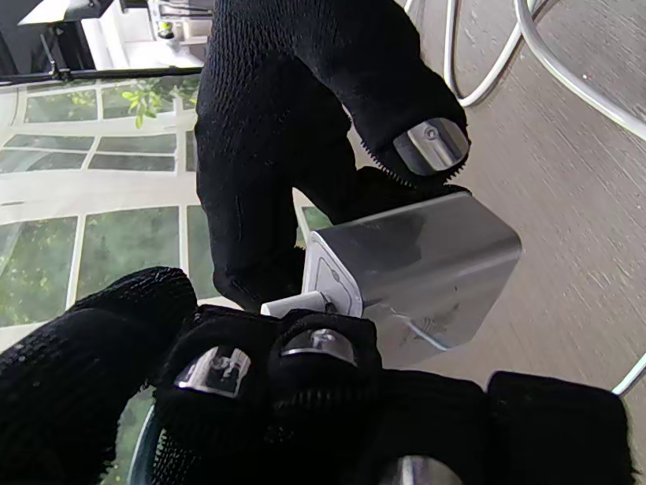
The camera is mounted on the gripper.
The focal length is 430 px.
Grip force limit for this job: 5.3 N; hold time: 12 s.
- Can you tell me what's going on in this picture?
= Black fabric-covered fingers with metal tips are holding a shiny, pale block with a white plug in one end, with big windows and greenery in the background.
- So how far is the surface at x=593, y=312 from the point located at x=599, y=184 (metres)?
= 0.075
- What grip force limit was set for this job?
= 5.3 N
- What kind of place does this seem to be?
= Indoors, near large windows
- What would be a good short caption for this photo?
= Black robotic fingers gripping a shiny block
